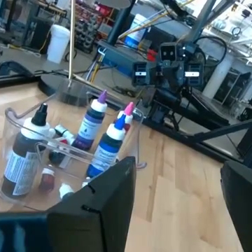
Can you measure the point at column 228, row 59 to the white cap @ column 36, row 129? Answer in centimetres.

Around 364.5 cm.

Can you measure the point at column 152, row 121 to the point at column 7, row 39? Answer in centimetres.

Around 289.1 cm.

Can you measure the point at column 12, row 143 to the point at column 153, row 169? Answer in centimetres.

Around 28.8 cm.

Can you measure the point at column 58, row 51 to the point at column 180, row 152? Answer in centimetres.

Around 274.0 cm.

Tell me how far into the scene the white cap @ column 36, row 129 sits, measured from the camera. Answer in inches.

10.5 in.

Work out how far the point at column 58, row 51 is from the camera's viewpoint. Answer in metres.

2.968 m from the camera.

